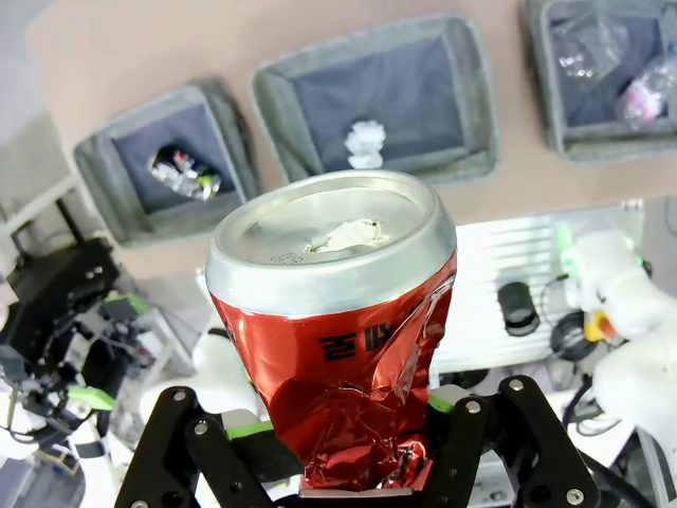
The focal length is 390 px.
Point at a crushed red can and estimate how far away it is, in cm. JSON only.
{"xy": [332, 269], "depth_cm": 7.6}
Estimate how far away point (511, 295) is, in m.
0.791
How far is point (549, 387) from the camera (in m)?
0.965
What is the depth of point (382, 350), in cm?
8.5
